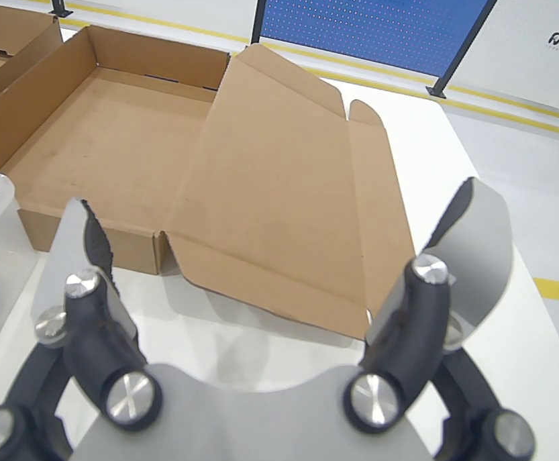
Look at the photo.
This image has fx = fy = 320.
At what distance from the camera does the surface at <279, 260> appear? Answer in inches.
about 11.6 in

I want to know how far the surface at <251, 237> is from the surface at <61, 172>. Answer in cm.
about 22.9 cm

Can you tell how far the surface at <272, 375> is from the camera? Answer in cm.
about 27.5 cm

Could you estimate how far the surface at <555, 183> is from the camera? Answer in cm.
about 201.1 cm

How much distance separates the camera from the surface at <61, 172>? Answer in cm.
about 32.8 cm

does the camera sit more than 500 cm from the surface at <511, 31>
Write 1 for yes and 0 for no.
0

